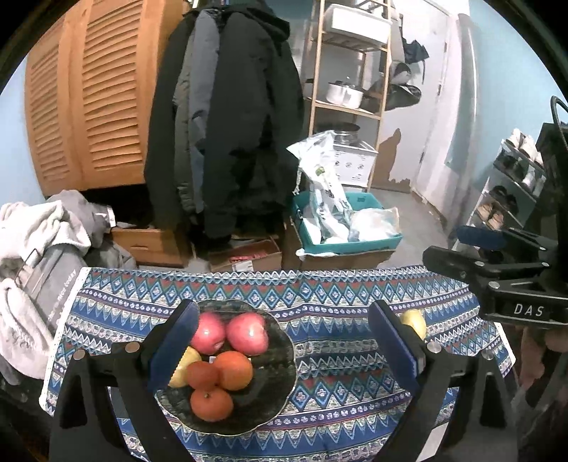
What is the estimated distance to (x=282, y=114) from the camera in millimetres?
539

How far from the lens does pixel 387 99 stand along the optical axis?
0.706 meters

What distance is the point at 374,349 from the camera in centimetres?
36.2

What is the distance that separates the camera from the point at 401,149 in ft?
5.087

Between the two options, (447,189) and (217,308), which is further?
(447,189)

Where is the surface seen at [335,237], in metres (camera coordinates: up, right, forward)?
(0.008, 0.165, 0.672)

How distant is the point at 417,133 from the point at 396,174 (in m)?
0.443

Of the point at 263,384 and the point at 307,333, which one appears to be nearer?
the point at 263,384

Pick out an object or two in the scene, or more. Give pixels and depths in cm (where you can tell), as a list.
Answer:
- wooden shelf (346,109): 68.3 cm
- dark bowl (273,397): 27.1 cm
- yellow pear (181,370)
- tablecloth (327,305): 41.9 cm

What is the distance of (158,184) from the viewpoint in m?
0.552

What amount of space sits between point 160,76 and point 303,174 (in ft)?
1.703

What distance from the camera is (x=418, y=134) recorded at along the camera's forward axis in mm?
1453

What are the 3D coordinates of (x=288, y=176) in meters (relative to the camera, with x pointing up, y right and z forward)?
(0.188, 0.017, 0.629)

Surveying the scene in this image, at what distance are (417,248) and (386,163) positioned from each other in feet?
2.722

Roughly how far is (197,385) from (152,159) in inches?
22.49

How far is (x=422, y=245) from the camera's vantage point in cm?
124.3

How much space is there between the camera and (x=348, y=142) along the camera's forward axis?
844 mm

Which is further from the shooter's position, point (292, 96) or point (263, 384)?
point (292, 96)
